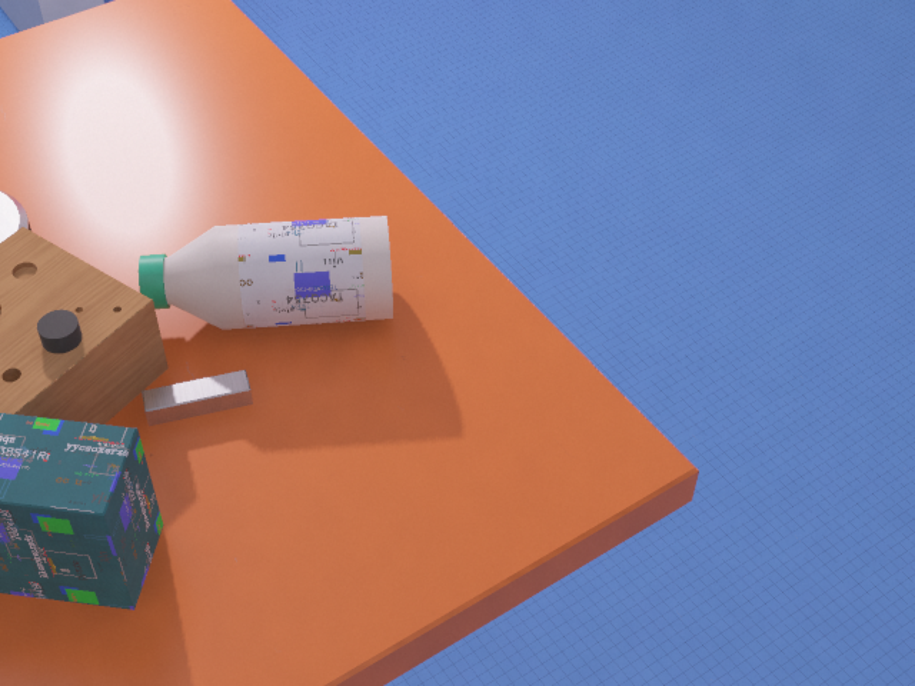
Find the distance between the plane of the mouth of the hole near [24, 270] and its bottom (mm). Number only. 4
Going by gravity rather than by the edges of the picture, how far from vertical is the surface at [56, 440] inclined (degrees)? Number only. 90
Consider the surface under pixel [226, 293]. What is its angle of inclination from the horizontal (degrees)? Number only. 63
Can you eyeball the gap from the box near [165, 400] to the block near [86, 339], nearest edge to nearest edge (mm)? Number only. 9
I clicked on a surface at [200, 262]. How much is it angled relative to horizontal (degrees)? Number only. 38
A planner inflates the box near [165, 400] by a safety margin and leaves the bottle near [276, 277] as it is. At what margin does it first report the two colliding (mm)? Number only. 28
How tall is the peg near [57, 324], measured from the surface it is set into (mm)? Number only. 11
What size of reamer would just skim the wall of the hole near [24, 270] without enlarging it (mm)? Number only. 13
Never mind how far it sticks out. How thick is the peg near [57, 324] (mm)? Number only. 20
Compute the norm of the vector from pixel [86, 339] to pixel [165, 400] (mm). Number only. 53
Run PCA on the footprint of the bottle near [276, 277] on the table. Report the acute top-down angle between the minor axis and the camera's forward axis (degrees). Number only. 6
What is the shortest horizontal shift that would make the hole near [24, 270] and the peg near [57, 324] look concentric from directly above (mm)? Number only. 57
